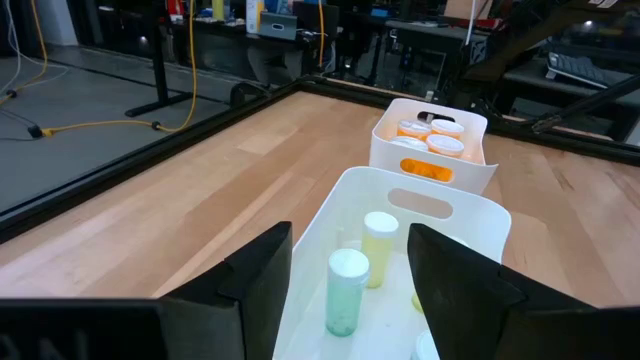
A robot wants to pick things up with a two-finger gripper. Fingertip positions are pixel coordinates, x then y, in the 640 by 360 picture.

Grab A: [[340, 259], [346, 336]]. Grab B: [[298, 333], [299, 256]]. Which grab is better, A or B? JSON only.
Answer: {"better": "A", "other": "misses"}

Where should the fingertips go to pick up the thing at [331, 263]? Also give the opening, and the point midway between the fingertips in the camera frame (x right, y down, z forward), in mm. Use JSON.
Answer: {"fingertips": [[309, 284], [378, 302]], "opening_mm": 50, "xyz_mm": [14, 78, 227]}

